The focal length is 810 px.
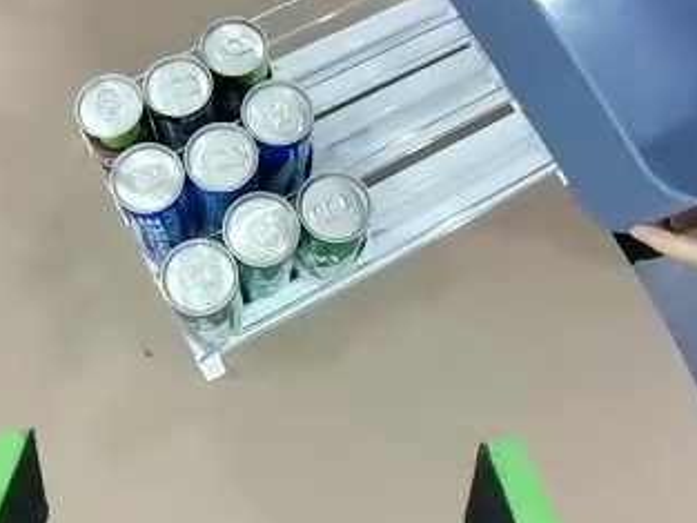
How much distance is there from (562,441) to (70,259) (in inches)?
17.70

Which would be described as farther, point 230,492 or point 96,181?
point 96,181

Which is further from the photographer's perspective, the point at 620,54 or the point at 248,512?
the point at 248,512

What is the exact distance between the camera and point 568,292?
27.26 inches

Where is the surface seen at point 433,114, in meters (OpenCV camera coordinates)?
(0.078, -0.132, 0.716)

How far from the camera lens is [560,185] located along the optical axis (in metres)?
0.715

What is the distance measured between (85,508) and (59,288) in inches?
7.42

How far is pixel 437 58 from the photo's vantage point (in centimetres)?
73.0

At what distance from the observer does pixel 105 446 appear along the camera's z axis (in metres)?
0.622

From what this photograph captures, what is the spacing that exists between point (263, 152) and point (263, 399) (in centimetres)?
20.6

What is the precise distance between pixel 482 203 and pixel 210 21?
0.997 feet

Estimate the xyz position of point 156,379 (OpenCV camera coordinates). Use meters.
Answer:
(-0.156, 0.098, 0.641)

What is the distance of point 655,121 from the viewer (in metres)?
0.470

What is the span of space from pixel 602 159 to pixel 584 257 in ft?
1.086

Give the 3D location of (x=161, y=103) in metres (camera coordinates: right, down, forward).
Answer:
(-0.135, -0.116, 0.566)

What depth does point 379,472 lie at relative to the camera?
0.639 metres

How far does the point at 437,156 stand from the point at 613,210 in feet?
1.034

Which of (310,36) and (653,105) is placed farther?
(310,36)

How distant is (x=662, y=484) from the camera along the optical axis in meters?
0.660

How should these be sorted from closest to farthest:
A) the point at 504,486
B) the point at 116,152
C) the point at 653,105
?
the point at 504,486 → the point at 653,105 → the point at 116,152

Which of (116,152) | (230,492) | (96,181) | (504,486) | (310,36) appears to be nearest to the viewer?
(504,486)

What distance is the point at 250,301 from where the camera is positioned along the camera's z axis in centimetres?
62.9

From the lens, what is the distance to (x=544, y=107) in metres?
0.423
